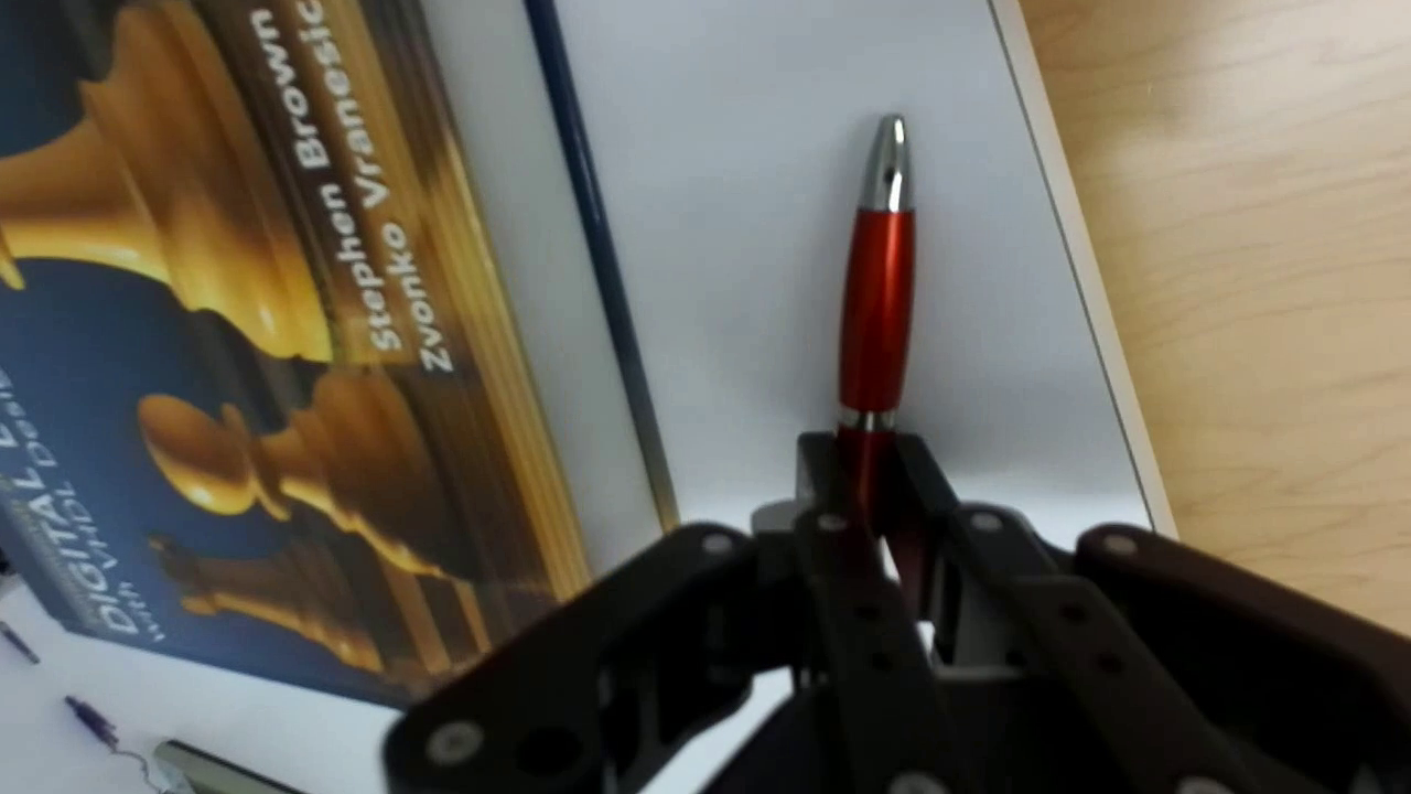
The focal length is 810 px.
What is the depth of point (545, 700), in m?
0.089
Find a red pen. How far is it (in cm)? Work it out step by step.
Pixel: (884, 233)
Edges: (842, 312), (910, 317)
Size in the image = √((910 − 842)² + (317 − 312)²) = 68 px
Physical size ≈ 1.2 cm
Distance from the camera = focal length × physical size / size in the image = 810 × 1.2 / 68 = 14.3 cm
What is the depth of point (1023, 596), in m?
0.101
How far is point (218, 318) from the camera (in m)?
0.169
